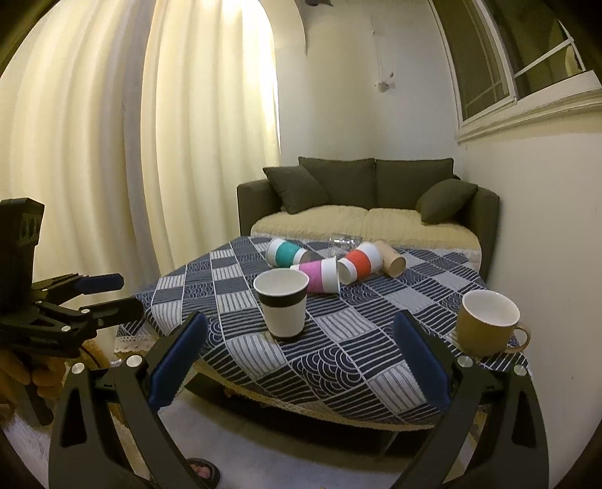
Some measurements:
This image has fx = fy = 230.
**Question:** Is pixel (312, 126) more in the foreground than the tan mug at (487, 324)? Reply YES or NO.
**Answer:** NO

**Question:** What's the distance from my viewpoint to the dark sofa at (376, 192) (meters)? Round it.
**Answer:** 1.44 meters

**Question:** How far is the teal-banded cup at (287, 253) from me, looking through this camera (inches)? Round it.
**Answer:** 21 inches

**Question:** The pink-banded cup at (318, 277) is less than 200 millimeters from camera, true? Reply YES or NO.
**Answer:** NO

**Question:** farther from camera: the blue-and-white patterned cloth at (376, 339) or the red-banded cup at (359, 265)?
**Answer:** the red-banded cup

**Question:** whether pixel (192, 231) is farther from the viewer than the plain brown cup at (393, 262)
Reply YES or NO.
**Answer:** YES

